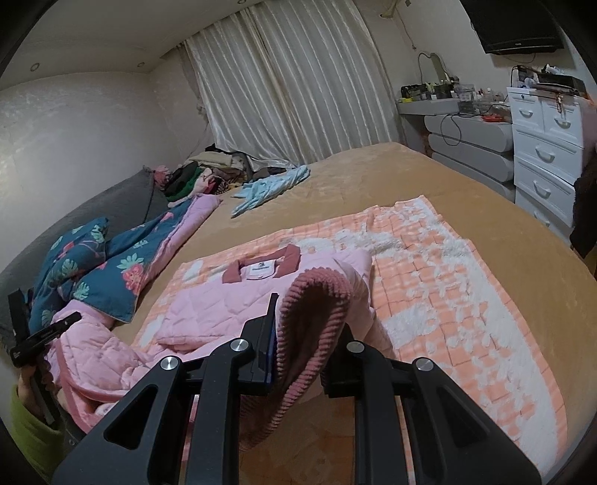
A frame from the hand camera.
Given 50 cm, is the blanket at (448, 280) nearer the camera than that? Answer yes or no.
yes
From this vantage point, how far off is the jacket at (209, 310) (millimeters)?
Roughly 462 mm from the viewpoint.
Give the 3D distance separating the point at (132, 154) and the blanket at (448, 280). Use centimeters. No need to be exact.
It comes to 283 cm.
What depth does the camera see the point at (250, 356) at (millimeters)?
73 mm from the camera.
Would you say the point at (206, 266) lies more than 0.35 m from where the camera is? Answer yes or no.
yes
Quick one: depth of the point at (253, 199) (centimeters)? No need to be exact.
Somewhere near 122 cm.
